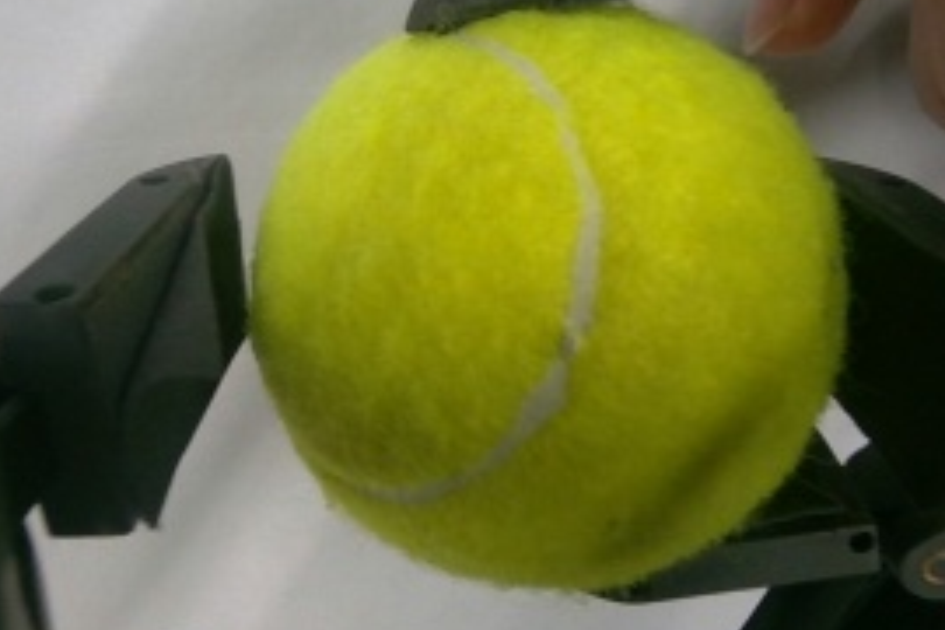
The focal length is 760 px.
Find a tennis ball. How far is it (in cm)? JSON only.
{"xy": [610, 292], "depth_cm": 7.0}
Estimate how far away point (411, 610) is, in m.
0.18
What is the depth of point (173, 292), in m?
0.08
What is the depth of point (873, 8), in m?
0.17
